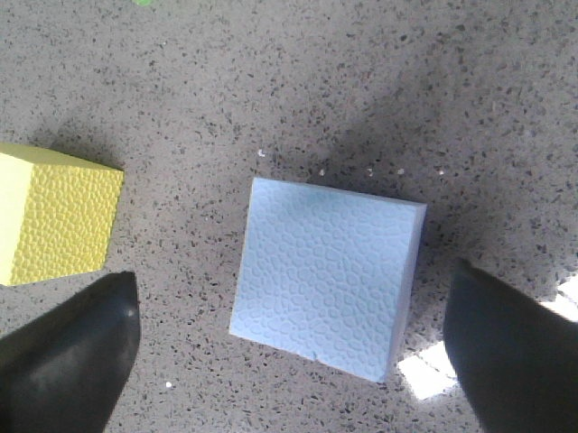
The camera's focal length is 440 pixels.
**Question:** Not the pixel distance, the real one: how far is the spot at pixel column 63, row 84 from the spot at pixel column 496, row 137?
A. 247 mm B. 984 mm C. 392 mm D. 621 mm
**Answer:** A

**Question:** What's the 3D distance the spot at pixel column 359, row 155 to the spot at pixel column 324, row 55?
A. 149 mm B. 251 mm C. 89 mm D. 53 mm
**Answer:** D

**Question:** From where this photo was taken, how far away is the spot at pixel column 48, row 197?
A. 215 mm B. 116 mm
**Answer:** A

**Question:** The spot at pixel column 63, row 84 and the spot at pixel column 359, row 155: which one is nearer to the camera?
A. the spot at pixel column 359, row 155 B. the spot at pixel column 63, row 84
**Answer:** A

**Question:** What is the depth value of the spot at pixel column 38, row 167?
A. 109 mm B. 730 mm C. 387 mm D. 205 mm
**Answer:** D

